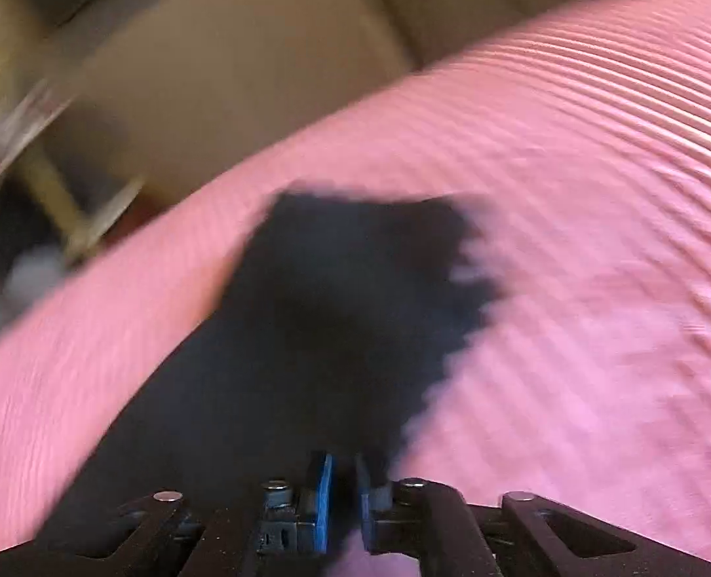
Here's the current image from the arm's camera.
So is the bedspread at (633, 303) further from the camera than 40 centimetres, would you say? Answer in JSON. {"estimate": false}
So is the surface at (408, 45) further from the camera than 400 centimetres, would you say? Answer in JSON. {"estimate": false}
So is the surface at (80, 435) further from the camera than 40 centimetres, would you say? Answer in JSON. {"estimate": false}
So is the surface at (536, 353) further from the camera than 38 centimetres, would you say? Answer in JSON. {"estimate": false}
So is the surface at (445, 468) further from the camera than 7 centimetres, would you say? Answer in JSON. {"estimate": true}
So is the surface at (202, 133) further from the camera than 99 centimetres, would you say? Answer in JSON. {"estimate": true}
